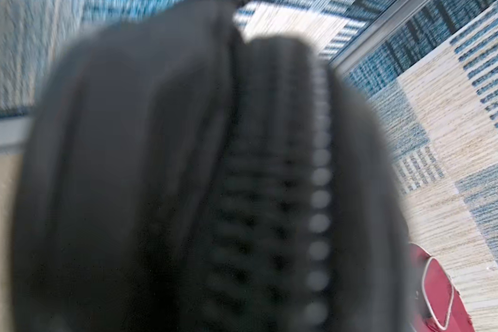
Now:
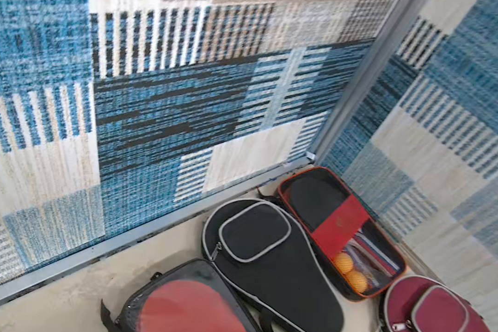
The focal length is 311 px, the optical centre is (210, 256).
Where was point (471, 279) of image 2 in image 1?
[449, 253]
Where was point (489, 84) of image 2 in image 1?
out of view
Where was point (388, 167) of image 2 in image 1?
[406, 116]
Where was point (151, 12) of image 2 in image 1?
out of view
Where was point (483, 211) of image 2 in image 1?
[492, 187]
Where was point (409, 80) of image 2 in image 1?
[475, 10]
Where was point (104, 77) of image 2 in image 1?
out of view
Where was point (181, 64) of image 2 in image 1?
out of view
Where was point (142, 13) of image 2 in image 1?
out of view
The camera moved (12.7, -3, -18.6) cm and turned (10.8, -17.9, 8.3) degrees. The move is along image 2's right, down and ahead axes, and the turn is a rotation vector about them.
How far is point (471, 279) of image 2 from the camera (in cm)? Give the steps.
In image 1: (449, 253)
Lens distortion: small
Corrected for the turn = (449, 253) rotated by (-10.8, 17.9, -8.3) degrees = (664, 265)
Disparity in x = 664 - 471 = 193 px
Pixels from centre = 664 - 210 = 454 px
Depth = (focal length · move right - pixels from centre · move ahead) / disparity = (311 · 12.7 - 454 · (-18.6)) / 193 = (3949.7 - (-8444.4)) / 193 = 12394.1 / 193 = 64.2 cm
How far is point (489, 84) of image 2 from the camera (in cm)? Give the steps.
In image 1: out of view, so can't triangulate
Depth ≈ 51.2 cm
